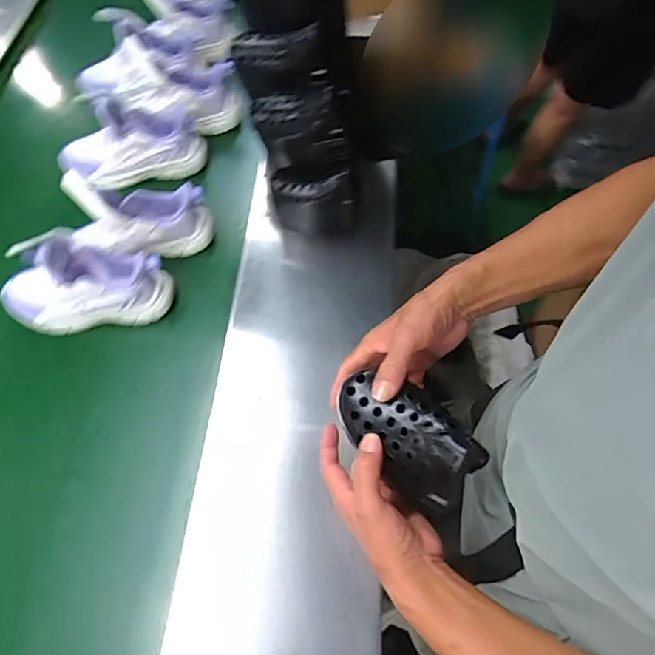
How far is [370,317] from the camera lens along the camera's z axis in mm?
740

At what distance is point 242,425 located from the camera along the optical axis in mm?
632

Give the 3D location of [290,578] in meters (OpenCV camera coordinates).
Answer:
(-0.044, 0.293, 0.559)

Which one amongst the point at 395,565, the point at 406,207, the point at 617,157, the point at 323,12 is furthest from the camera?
the point at 617,157

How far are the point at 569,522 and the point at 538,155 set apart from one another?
5.135ft

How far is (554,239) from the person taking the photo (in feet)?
1.426

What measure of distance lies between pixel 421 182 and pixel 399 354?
0.868 meters

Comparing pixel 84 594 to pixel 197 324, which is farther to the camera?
pixel 197 324

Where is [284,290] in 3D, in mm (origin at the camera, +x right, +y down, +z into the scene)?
(-67, -56, 739)

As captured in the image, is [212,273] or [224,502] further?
[212,273]

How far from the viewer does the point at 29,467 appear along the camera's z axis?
63.8cm

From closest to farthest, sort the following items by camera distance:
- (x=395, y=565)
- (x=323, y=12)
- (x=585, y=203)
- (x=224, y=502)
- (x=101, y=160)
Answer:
(x=395, y=565) < (x=585, y=203) < (x=224, y=502) < (x=323, y=12) < (x=101, y=160)

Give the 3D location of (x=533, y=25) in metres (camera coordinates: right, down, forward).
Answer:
(0.652, -0.956, 1.518)

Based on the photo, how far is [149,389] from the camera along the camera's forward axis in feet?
2.351

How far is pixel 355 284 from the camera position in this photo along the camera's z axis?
30.17 inches

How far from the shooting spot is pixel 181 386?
0.731 metres

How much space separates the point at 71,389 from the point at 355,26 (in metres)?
0.803

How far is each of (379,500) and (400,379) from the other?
103 mm

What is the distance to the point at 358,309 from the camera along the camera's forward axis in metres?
0.745

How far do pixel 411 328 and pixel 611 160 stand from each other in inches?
61.38

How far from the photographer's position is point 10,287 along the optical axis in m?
0.700

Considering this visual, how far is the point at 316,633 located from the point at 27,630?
34.6 cm

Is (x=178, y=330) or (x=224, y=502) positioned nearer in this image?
(x=224, y=502)
